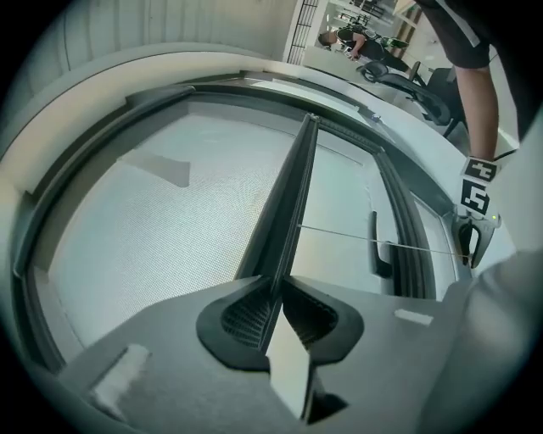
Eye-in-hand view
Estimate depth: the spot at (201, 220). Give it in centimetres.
18.8

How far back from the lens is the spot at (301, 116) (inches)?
13.8

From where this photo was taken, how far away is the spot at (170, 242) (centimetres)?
16.0

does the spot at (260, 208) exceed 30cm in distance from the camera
no

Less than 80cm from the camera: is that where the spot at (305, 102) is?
yes

